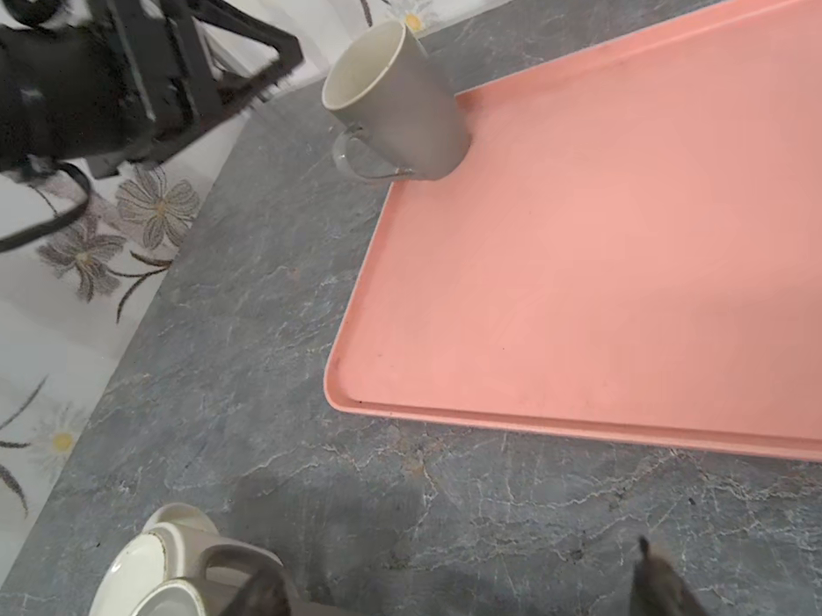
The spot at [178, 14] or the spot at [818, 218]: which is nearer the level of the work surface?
The spot at [818, 218].
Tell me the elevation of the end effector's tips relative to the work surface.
About 7.6 inches.
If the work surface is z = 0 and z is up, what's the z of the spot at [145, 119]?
About 8.5 inches.
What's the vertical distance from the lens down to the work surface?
About 11.0 inches.
